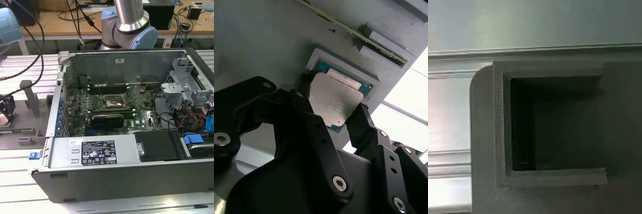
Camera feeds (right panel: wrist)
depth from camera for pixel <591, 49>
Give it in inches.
6.9 inches
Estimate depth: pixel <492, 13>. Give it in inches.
7.1 inches
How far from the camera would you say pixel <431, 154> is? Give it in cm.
17.2 centimetres
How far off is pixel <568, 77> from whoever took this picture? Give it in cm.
13.2 centimetres
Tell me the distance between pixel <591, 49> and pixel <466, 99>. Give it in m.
0.054 metres
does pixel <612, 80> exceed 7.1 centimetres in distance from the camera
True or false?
true
